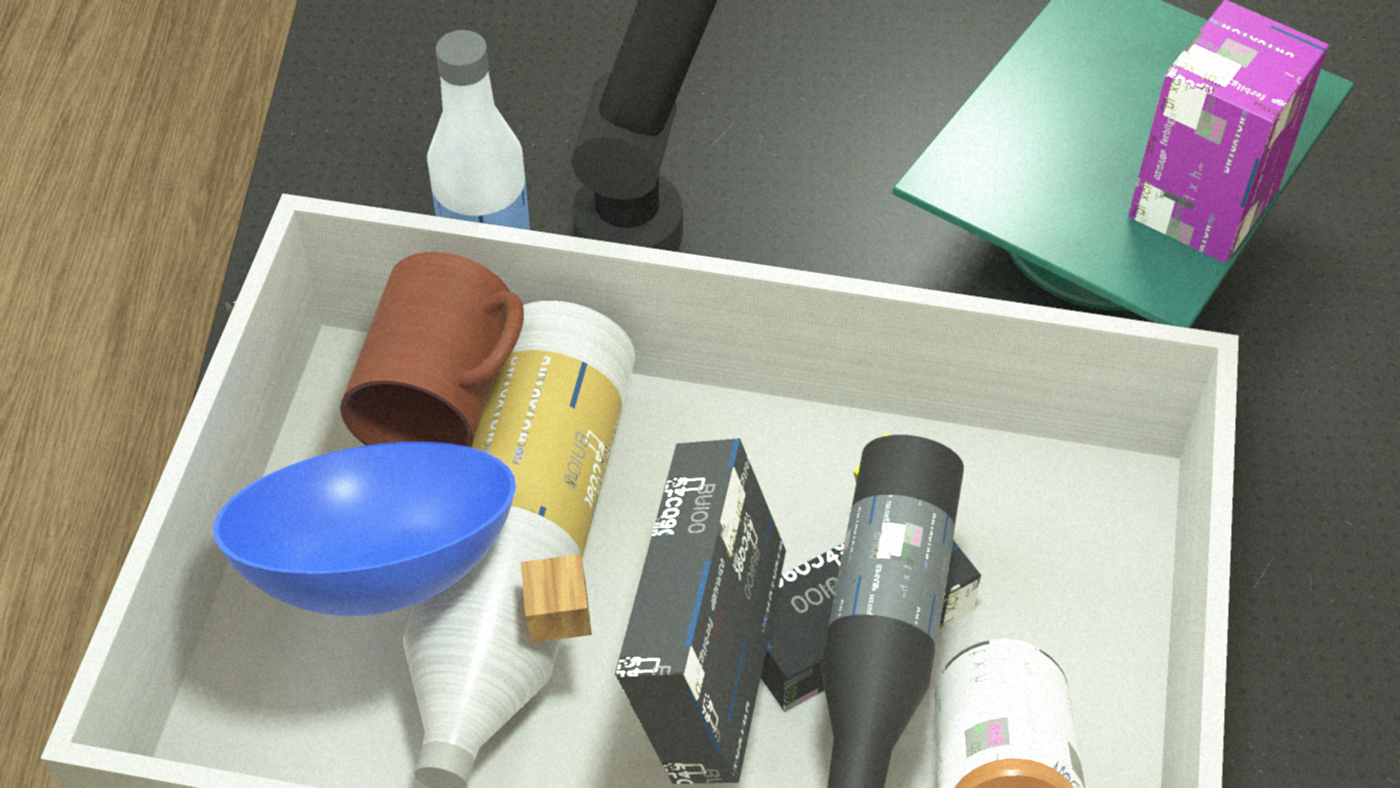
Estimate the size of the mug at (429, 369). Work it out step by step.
Physical size ~ 12.0 cm
Edges: (402, 441), (471, 260)
Size in pixels = sqrt((471 - 402)**2 + (441 - 260)**2) = 194 px
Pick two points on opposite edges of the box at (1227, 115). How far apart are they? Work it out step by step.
Physical size ~ 14.8 cm
Edges: (1183, 242), (1262, 16)
Size in pixels = sqrt((1262 - 1183)**2 + (242 - 16)**2) = 239 px
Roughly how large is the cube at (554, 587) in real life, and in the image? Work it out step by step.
Physical size ~ 4.5 cm
Edges: (550, 558), (561, 638)
Size in pixels = sqrt((561 - 550)**2 + (638 - 558)**2) = 81 px
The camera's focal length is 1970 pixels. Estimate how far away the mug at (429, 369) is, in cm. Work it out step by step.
Distance = focal length * physical size / size in pixels = 1970 * 12.0 / 194 = 121.9 cm
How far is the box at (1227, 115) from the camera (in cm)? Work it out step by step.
Distance = focal length * physical size / size in pixels = 1970 * 14.8 / 239 = 122.0 cm
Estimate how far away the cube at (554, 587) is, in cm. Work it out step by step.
Distance = focal length * physical size / size in pixels = 1970 * 4.5 / 81 = 109.4 cm
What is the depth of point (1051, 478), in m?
1.267
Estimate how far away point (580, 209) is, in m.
1.361
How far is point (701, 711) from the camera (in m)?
1.025
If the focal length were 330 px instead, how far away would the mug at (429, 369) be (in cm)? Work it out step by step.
Distance = focal length * physical size / size in pixels = 330 * 12.0 / 194 = 20.4 cm
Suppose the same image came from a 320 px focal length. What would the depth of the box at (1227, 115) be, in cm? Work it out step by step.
Distance = focal length * physical size / size in pixels = 320 * 14.8 / 239 = 19.8 cm
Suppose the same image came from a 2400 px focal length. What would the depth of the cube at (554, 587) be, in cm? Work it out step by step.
Distance = focal length * physical size / size in pixels = 2400 * 4.5 / 81 = 133.3 cm
